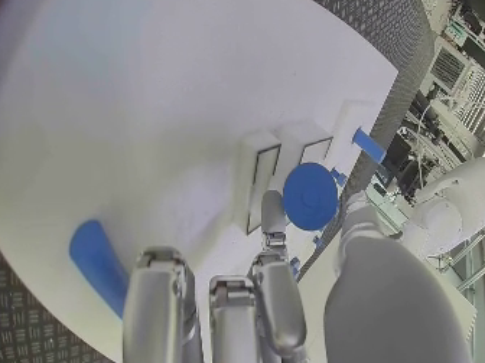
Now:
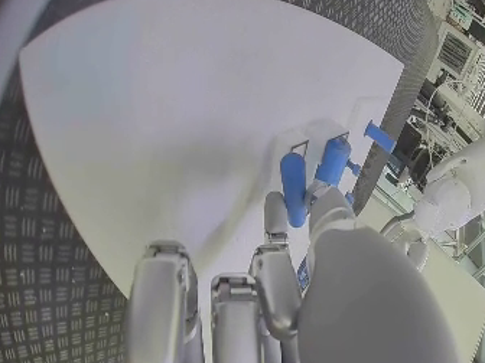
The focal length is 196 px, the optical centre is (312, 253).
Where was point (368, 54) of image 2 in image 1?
[360, 52]
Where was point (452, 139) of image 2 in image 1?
[442, 152]
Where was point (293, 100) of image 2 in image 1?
[266, 94]
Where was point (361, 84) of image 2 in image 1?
[351, 85]
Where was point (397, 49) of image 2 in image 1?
[394, 54]
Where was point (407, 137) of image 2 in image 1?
[397, 148]
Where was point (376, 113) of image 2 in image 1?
[365, 119]
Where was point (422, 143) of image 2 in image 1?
[411, 155]
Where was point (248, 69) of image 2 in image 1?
[206, 53]
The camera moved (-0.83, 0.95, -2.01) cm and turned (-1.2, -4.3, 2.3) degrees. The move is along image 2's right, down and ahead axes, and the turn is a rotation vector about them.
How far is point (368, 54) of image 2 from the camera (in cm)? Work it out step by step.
In image 1: (360, 52)
Lens distortion: too large to triangulate
Depth ≈ 14.5 cm
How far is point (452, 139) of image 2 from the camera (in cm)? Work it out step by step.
In image 1: (442, 152)
Lens distortion: too large to triangulate
Depth ≈ 61.6 cm
